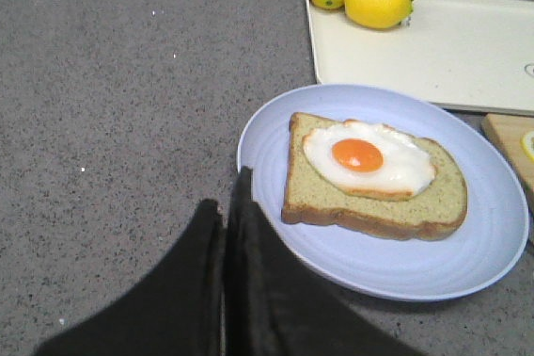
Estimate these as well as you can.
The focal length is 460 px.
Looking at the fried egg at <368, 159>, would the white tray at <462, 56> have to come closer to the camera or go farther from it to end up there?
A: farther
B: closer
-> B
The fried egg at <368, 159> needs to end up where the light wooden cutting board at <503, 130> is; how far left/right, up/down and forward/back should it go by the camera's axes?
A: 14.9 centimetres right, then 2.3 centimetres up, then 7.4 centimetres forward
B: 14.9 centimetres left, then 2.3 centimetres down, then 7.4 centimetres forward
C: 14.9 centimetres right, then 2.3 centimetres down, then 7.4 centimetres forward
D: 14.9 centimetres left, then 2.3 centimetres up, then 7.4 centimetres forward
-> A
Please say whether the fried egg at <368, 159> is too wide for gripper fingers that open to 7 centimetres.
A: No
B: Yes
-> B
